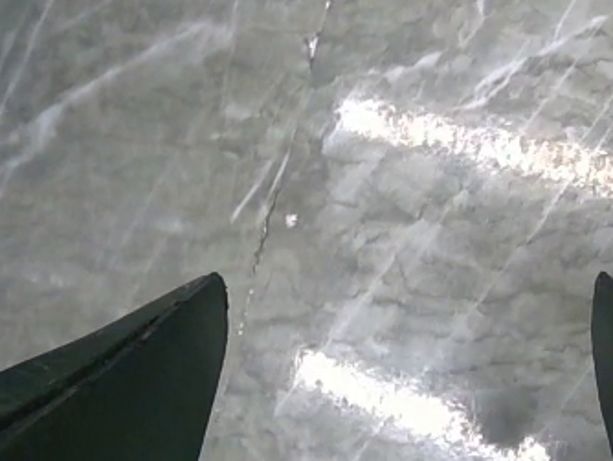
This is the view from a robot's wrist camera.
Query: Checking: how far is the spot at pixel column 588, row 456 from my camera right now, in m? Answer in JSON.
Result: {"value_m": 0.176}
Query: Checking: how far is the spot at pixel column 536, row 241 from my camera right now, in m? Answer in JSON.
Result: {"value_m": 0.188}
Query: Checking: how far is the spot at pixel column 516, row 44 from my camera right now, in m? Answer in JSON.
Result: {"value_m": 0.195}
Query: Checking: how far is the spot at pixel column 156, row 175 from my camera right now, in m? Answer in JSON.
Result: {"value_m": 0.264}
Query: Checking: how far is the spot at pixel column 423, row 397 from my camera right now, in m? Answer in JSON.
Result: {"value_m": 0.202}
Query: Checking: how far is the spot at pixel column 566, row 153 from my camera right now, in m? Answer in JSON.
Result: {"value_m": 0.185}
